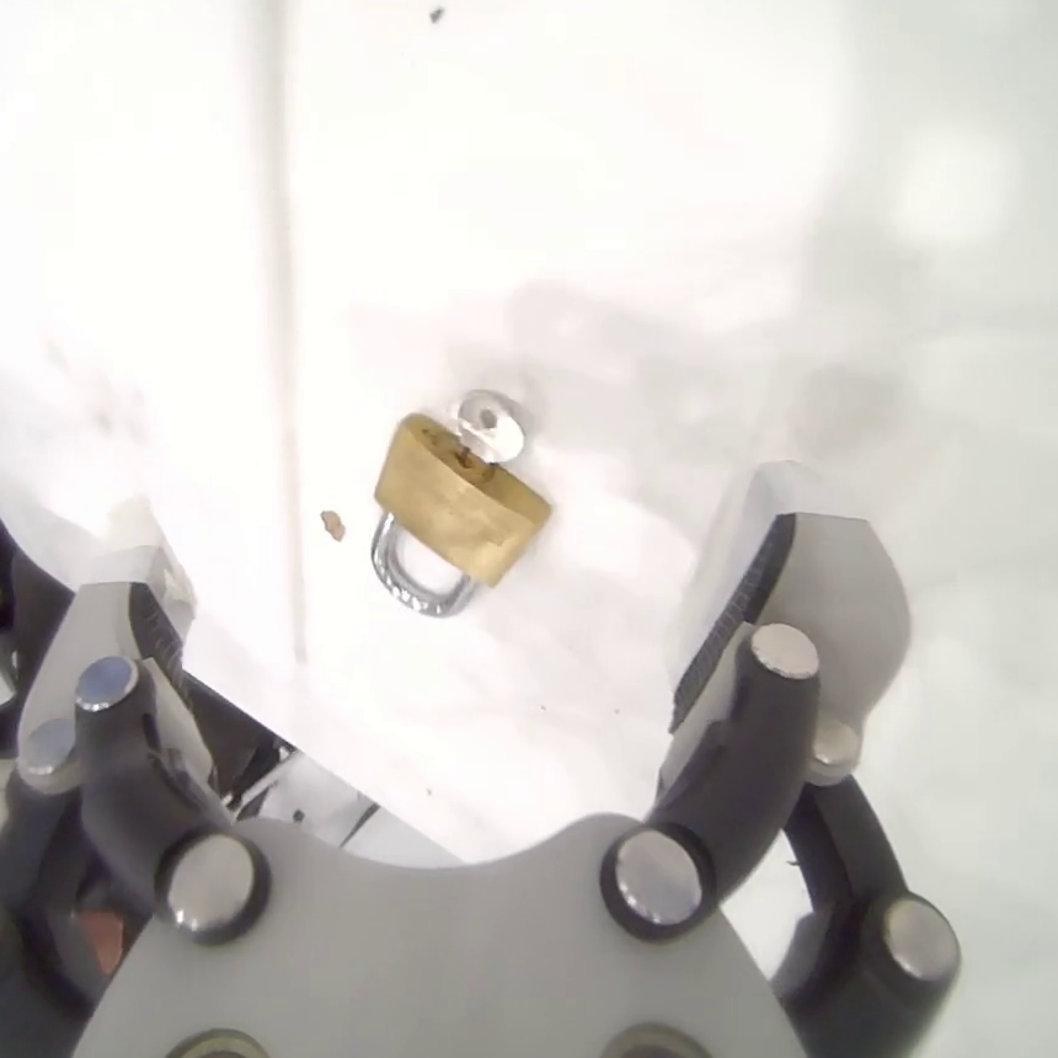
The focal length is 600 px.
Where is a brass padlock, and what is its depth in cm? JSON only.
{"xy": [459, 503], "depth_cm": 14.9}
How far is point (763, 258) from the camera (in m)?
0.095
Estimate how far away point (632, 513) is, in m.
0.139
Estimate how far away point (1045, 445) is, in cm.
8.7
